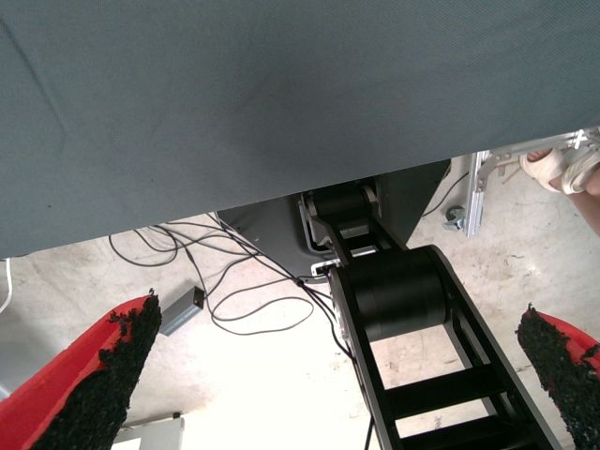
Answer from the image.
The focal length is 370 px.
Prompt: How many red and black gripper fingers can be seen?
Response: There are two red and black gripper fingers.

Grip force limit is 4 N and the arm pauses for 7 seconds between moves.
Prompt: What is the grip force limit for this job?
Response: 4 N

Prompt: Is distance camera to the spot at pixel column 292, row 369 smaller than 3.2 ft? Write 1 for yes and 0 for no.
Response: 0

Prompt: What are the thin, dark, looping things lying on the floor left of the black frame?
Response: They are black cables.

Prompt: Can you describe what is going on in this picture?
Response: The camera looks down past a dark grey surface towards a pale, worn floor, with a black mechanical arm or frame reaching into view. Tangled black cables lie on the floor beside a small grey box, and part of a person's feet shows at the right. Red fingers with ragged black pads stick in from both lower sides.

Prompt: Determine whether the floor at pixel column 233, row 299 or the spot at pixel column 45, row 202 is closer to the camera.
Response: spot at pixel column 45, row 202

